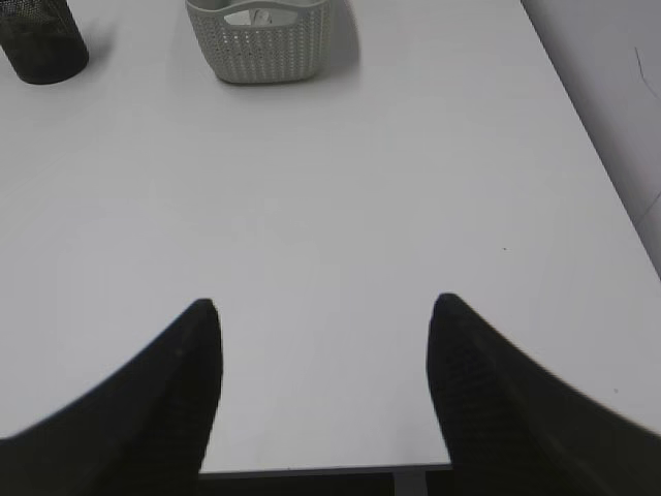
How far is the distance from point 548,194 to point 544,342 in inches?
5.52

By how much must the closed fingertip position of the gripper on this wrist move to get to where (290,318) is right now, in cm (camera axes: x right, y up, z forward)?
(-2.9, -3.9, 24.5)

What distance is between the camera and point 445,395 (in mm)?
108

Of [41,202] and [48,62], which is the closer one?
[41,202]

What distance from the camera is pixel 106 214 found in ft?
1.411

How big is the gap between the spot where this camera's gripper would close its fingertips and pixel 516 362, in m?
0.047

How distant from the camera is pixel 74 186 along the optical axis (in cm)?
45.0

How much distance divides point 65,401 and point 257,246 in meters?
0.167

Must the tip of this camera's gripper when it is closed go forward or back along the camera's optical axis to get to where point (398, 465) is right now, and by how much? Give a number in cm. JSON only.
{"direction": "forward", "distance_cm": 18.6}

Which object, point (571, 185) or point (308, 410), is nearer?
point (308, 410)

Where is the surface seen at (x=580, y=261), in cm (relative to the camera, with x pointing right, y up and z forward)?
(19.1, -2.5, 39.3)

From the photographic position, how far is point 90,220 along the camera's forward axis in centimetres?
42.7

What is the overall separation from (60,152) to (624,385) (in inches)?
19.64

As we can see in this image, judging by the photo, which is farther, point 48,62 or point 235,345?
point 48,62

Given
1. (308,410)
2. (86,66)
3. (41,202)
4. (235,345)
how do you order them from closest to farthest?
(308,410) < (235,345) < (41,202) < (86,66)

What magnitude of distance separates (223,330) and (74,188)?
0.204 m

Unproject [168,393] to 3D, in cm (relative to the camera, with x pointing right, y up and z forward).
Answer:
(-2.7, -2.7, 8.4)

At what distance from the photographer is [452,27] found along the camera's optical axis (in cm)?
59.1

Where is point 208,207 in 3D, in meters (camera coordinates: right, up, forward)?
(-0.106, 0.019, 0.432)

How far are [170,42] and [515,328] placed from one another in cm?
47.6

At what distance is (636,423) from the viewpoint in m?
0.322

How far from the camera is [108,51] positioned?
573 millimetres

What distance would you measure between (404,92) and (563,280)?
9.73 inches

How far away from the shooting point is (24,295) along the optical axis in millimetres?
383

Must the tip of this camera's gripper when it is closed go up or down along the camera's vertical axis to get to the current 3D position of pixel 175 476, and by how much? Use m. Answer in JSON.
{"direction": "down", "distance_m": 0.017}

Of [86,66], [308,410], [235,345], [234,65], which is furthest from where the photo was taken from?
[86,66]

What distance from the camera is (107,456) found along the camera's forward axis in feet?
0.206
